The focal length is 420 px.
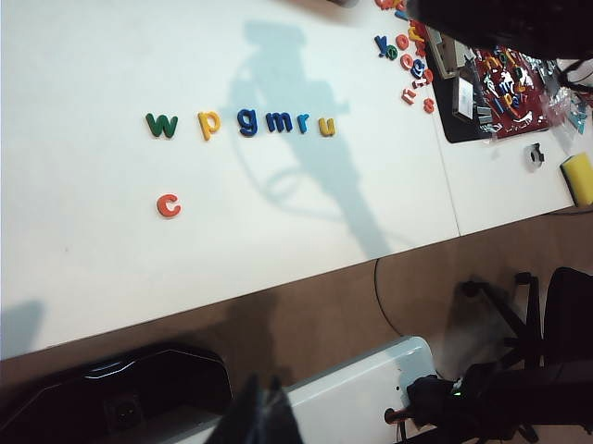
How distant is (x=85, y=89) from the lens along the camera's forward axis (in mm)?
420

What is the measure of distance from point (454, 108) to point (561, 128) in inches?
15.24

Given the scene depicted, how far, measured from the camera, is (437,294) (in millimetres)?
1787

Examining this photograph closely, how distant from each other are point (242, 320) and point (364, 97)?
2.873ft

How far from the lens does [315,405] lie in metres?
0.511

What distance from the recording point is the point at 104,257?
1.329ft

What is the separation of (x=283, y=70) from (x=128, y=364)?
2.626ft

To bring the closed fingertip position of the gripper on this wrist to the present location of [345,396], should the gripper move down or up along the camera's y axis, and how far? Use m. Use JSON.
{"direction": "down", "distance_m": 0.182}

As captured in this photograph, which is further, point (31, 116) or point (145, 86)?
point (145, 86)

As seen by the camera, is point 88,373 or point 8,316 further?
point 88,373

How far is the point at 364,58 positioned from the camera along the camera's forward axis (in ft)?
2.116

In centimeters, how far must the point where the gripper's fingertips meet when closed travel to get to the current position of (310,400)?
44.9

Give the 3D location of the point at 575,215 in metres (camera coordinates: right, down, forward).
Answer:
(1.633, -0.049, 2.544)

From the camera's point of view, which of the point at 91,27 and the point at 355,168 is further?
the point at 355,168

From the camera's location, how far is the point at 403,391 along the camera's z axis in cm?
58.9

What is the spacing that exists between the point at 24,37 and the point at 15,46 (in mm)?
13

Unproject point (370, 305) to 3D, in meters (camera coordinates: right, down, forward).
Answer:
(0.247, 0.311, 1.583)

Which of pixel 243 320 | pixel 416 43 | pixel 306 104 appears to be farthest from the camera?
pixel 243 320

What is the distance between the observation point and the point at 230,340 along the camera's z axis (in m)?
1.270

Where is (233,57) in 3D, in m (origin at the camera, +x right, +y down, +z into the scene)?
(-0.088, -0.204, 0.518)

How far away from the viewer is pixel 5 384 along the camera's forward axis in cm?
95.8

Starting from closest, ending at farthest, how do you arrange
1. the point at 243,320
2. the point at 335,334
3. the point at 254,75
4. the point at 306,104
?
the point at 254,75, the point at 306,104, the point at 243,320, the point at 335,334

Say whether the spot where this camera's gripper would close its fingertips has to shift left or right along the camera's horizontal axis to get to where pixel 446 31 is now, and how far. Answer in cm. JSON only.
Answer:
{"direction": "right", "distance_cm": 10.0}

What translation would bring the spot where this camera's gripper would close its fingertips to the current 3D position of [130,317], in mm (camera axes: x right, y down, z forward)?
(-159, 54, 314)

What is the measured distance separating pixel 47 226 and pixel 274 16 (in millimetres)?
384

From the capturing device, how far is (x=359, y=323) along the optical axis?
154.5cm

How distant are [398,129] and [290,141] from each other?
0.681 feet
